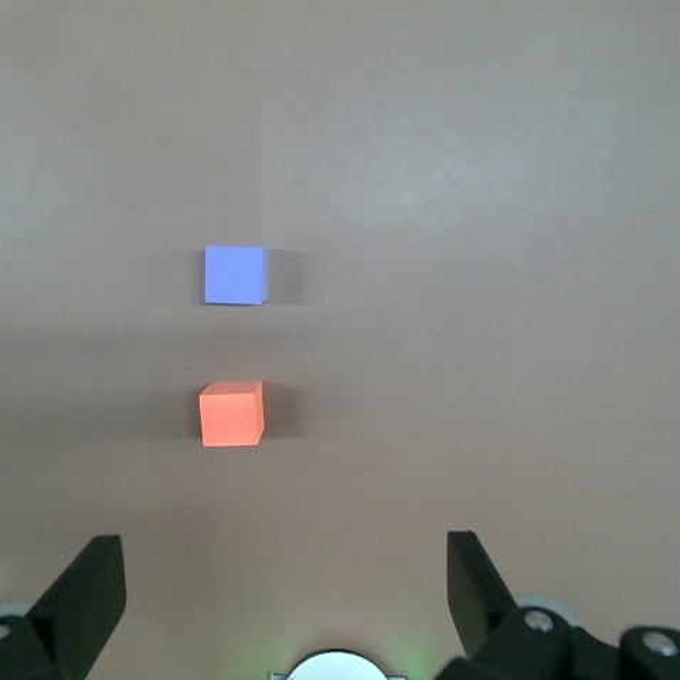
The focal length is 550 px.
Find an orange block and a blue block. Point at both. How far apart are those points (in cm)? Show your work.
Orange block: at (231, 414), depth ≈ 61.2 cm
Blue block: at (235, 268), depth ≈ 58.4 cm
Gap across the image ≈ 15.9 cm
Depth gap = 61.2 − 58.4 = 2.8 cm
Straight-line distance = √(gap across the image² + depth gap²) = √(15.9² + 2.8²) = 16.1 cm
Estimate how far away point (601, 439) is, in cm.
66.6
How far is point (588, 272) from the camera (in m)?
0.631
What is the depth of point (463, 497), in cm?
68.6
